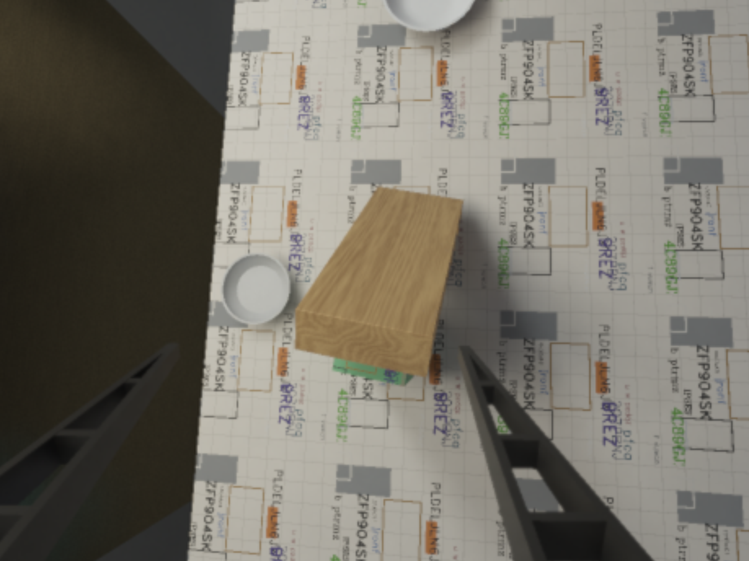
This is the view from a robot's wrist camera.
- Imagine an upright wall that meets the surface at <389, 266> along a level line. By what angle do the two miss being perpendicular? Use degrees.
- 55 degrees
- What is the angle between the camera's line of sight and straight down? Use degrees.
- 10 degrees
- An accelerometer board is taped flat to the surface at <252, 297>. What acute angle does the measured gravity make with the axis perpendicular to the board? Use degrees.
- 0 degrees
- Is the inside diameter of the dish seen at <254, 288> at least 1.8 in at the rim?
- yep
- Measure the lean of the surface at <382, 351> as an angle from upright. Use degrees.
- 55 degrees
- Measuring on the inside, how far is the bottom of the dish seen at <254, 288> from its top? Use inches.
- 0.6 in
